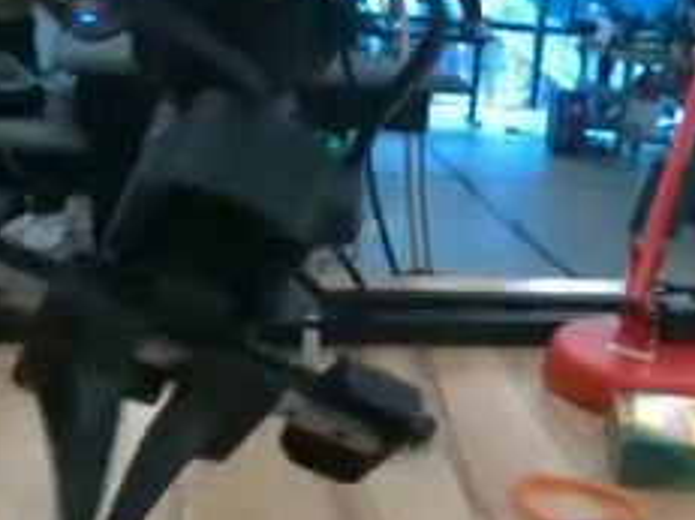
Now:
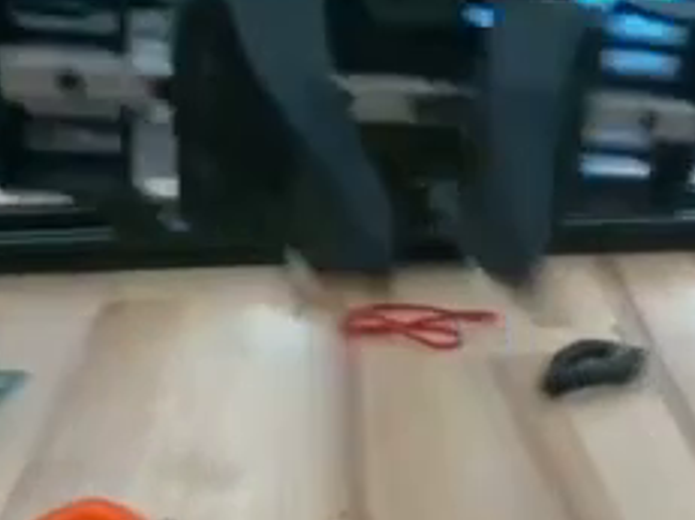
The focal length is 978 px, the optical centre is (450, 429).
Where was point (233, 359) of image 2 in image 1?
hidden
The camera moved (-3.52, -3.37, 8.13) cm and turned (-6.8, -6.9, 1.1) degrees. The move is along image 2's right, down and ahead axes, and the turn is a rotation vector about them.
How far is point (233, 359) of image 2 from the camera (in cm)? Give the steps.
In image 1: hidden, so can't triangulate
Depth by eye ≈ 48.0 cm
